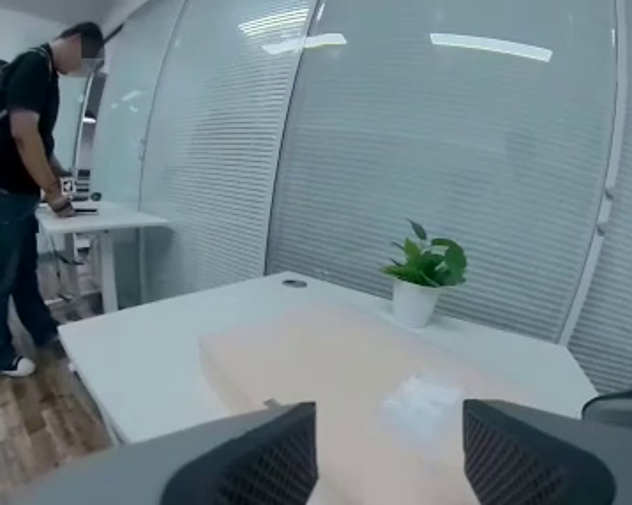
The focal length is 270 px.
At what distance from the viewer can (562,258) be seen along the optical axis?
0.54 m

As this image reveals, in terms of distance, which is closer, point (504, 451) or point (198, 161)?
point (504, 451)

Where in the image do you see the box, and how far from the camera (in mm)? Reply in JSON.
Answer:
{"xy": [339, 392], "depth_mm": 220}

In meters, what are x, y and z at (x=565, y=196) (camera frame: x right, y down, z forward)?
(0.668, -0.175, 0.522)

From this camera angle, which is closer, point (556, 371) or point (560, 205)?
point (556, 371)

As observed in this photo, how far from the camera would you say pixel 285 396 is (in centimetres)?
21.1

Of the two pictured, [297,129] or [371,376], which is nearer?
[371,376]

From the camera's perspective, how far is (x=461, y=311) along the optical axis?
70.4 cm

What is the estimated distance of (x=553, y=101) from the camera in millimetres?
513

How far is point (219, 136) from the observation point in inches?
46.12

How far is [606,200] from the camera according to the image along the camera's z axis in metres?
0.45

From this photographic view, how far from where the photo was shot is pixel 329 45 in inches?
34.11

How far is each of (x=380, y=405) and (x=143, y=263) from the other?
184.3 cm

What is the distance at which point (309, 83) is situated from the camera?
91.6 cm

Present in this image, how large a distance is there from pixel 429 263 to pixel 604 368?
72.8 centimetres

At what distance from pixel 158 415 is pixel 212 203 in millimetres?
1092

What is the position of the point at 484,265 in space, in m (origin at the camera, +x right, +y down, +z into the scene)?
(0.478, 0.032, 0.660)

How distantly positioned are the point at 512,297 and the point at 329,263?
0.61 metres
